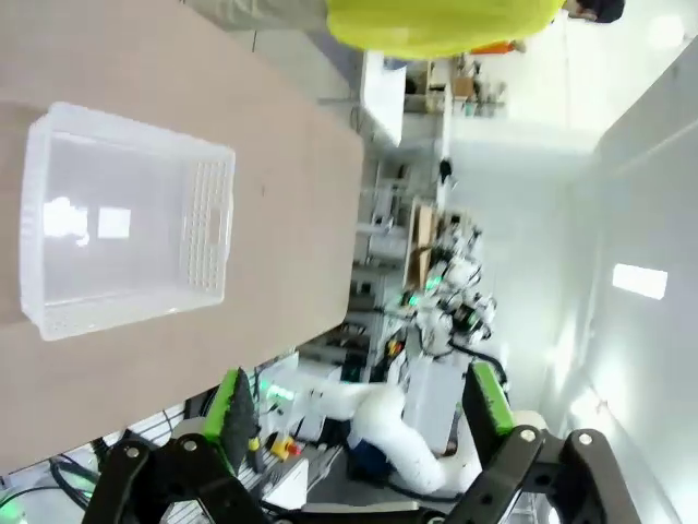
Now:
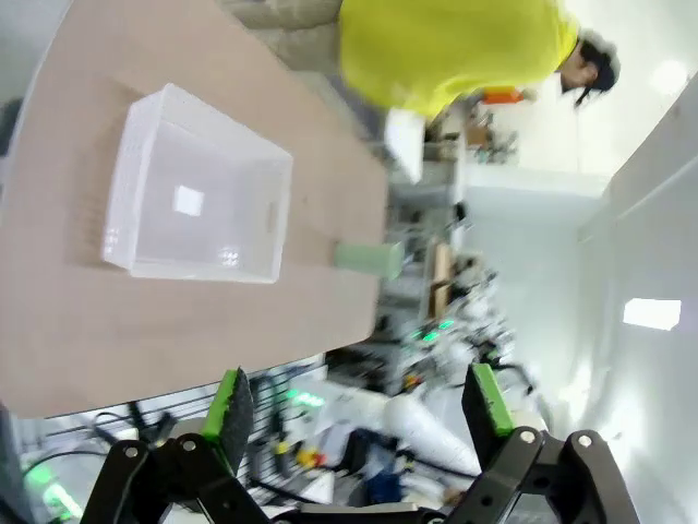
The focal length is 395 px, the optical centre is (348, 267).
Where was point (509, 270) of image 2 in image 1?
[495, 227]
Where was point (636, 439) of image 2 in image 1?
[619, 409]
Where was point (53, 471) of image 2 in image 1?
[19, 508]
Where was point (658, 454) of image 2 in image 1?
[643, 427]
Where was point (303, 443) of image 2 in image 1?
[276, 436]
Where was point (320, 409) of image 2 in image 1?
[292, 402]
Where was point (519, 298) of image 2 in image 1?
[505, 256]
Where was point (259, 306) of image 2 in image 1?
[211, 319]
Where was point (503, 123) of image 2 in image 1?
[491, 74]
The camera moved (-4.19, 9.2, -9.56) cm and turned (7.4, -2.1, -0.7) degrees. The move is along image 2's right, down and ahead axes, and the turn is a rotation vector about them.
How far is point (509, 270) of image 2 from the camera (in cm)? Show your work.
Match in image 1: (495, 227)
Lens distortion: too large to triangulate
Depth ≈ 460.8 cm
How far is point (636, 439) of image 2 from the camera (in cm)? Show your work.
Match in image 1: (619, 409)
Lens distortion: too large to triangulate
Depth ≈ 234.8 cm
